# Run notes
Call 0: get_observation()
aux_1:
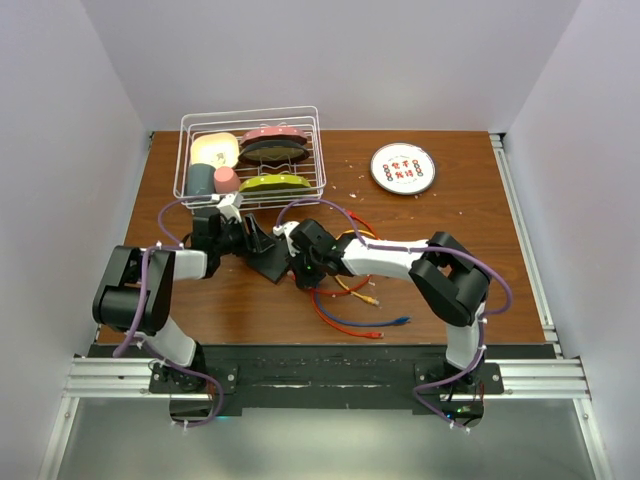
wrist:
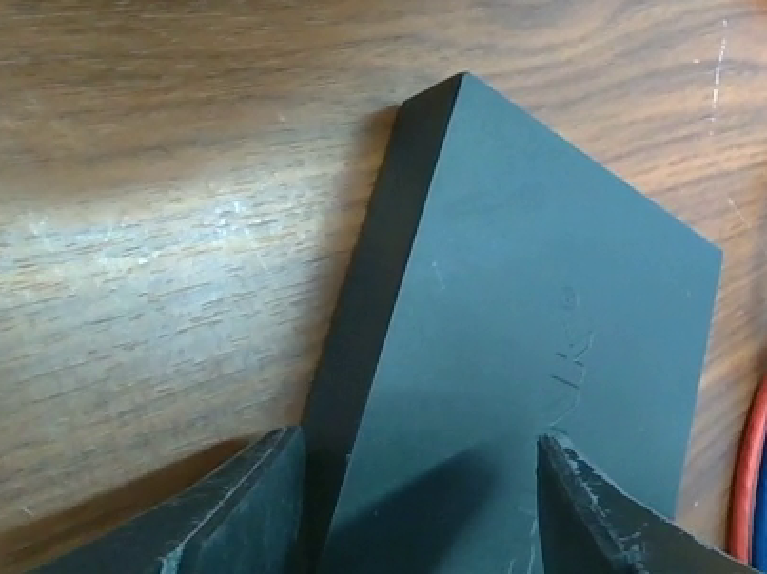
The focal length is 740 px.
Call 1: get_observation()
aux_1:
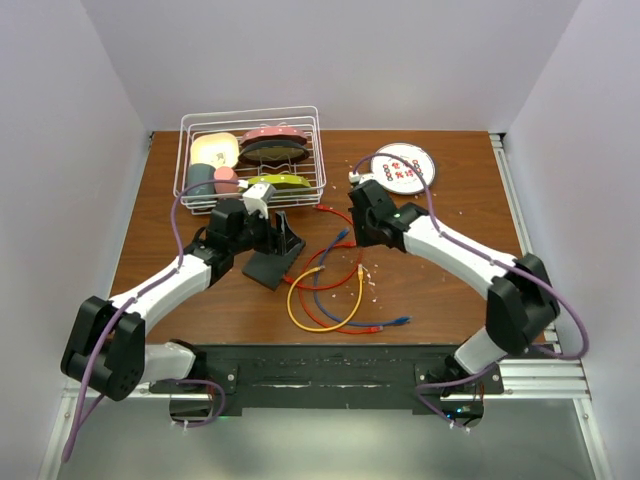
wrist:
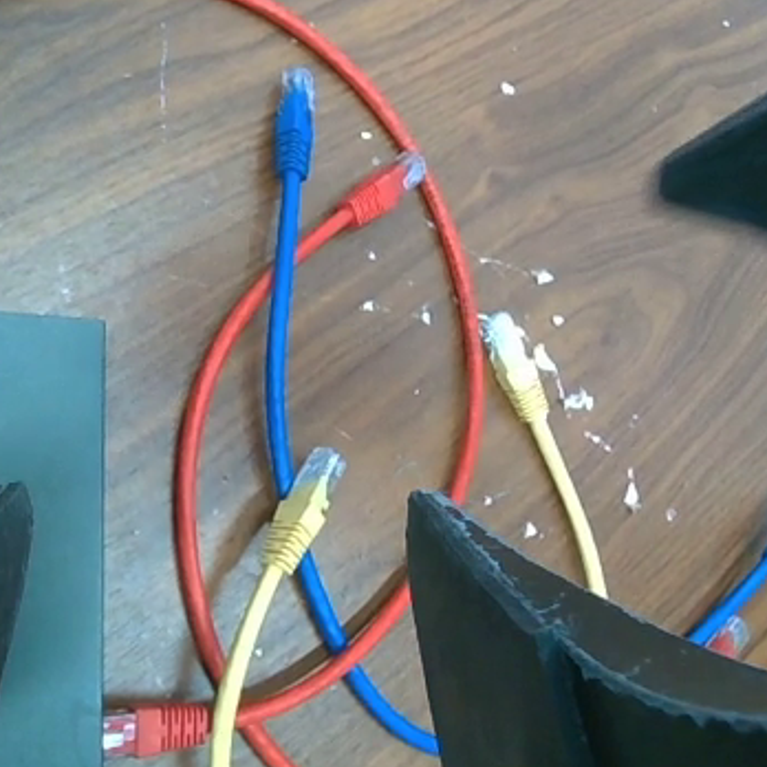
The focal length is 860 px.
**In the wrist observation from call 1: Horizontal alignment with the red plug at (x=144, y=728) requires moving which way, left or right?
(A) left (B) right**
A

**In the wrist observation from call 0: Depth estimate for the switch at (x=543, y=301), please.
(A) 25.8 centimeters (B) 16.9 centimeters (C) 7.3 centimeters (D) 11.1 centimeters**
B

